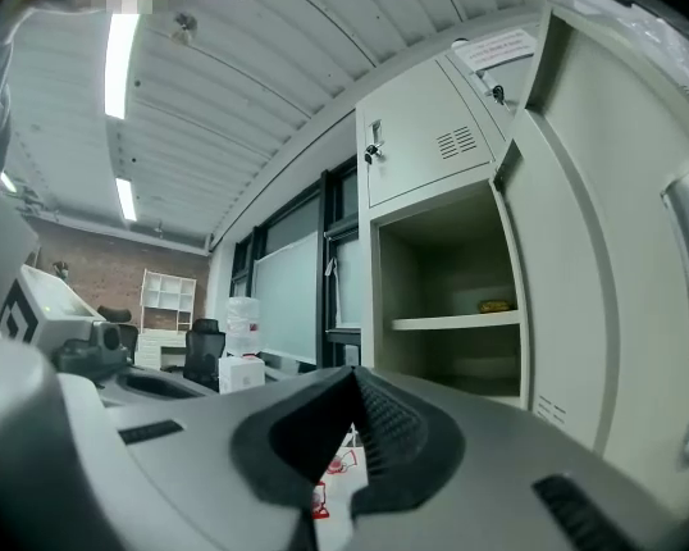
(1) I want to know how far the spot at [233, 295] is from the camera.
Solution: 350.6 centimetres
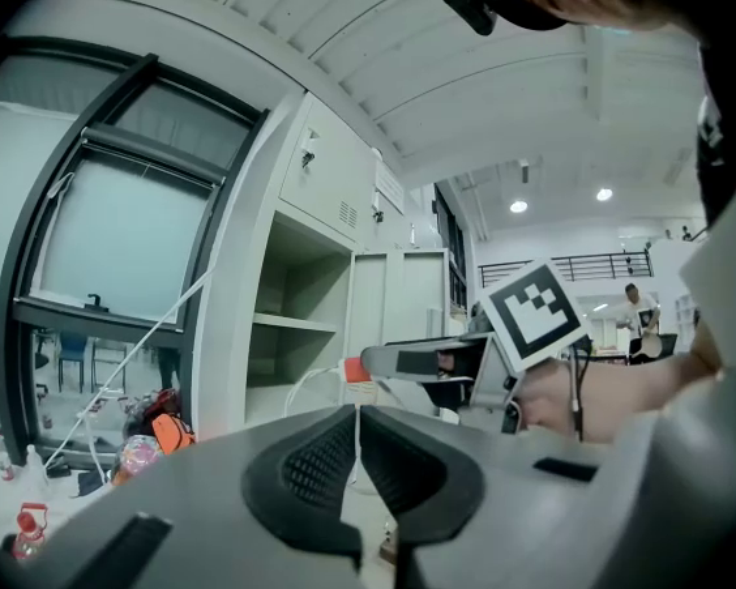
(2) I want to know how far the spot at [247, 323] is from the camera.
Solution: 30.7 centimetres
